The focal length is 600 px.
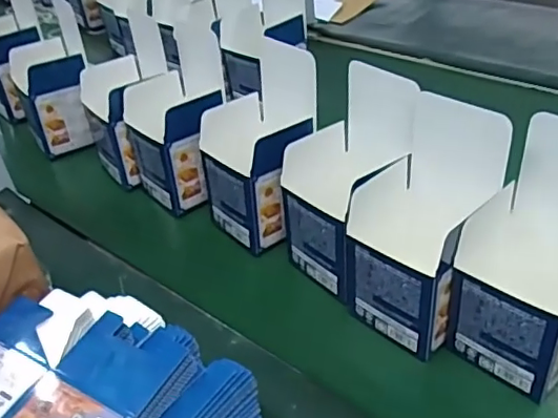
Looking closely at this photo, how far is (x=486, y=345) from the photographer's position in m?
0.454

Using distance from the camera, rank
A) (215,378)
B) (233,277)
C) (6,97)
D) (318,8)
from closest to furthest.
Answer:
(215,378) < (233,277) < (6,97) < (318,8)

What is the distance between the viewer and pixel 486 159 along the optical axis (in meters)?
0.449

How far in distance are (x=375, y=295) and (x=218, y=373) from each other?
14.4cm

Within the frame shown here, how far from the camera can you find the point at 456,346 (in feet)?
1.559

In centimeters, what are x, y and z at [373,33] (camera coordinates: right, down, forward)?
(15.2, -28.3, 97.0)

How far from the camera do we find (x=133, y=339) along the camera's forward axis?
1.449ft

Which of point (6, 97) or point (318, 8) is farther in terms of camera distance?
point (318, 8)

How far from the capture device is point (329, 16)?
3.299ft

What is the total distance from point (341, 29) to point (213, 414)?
0.737m

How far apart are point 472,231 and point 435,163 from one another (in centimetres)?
6.8

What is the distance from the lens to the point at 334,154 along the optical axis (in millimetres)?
555

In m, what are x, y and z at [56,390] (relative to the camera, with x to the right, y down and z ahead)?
(-0.147, 0.120, 0.398)

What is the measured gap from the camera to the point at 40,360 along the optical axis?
16.55 inches

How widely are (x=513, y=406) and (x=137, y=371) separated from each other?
301mm

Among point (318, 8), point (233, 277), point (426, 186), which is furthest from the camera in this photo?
point (318, 8)

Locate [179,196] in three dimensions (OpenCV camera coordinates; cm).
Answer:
(-10.6, -1.3, 63.8)

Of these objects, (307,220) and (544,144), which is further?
(307,220)

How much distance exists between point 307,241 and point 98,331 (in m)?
0.199

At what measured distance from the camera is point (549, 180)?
426 mm

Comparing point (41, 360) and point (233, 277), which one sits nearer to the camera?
point (41, 360)

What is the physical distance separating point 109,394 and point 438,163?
11.82 inches

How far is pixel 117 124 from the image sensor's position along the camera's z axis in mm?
647
